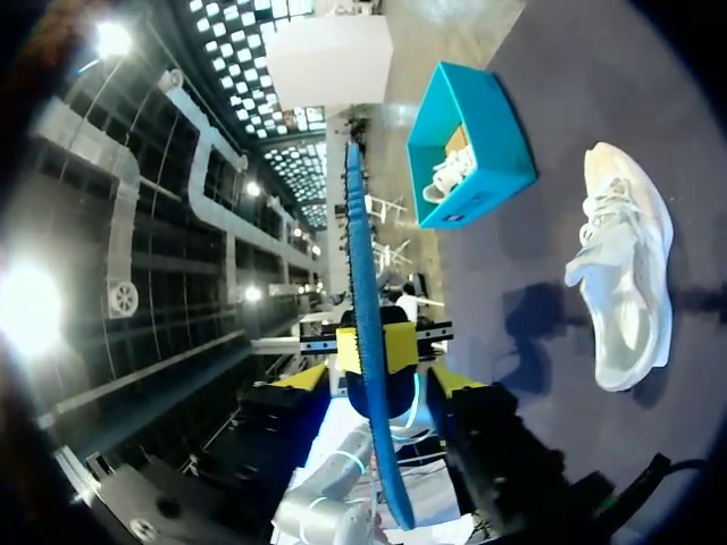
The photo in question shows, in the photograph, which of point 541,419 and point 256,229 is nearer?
point 541,419

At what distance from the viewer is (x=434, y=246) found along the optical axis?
313.7 centimetres

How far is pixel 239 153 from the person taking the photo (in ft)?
19.700

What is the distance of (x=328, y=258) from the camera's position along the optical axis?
24.104 ft

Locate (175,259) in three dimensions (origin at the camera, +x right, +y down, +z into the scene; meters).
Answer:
(-4.757, -0.456, 4.056)

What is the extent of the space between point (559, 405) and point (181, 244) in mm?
6502

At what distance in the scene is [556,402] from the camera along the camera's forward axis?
310 millimetres

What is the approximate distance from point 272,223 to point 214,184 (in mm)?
2640

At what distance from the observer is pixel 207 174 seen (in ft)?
16.024

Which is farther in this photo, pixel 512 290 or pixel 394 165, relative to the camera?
pixel 394 165

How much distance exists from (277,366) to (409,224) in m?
6.321

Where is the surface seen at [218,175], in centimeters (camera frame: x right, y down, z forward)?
(-468.7, -302.0, 533.1)

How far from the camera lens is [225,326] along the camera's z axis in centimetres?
568.2

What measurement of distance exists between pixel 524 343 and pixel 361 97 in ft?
21.020

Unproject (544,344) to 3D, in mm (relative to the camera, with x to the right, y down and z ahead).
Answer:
(315, 125, 365)

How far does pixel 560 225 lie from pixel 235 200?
25.788 ft

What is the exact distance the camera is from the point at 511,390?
466 millimetres

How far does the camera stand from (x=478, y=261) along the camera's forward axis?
618 millimetres

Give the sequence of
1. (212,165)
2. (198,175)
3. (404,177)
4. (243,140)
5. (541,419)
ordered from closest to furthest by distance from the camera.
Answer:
(541,419)
(404,177)
(198,175)
(212,165)
(243,140)

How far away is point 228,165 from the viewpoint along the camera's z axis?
5668mm

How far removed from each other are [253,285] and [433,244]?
241.51 inches

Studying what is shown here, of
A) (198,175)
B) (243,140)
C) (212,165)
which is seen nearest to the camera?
(198,175)

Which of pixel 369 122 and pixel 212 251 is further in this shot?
pixel 369 122
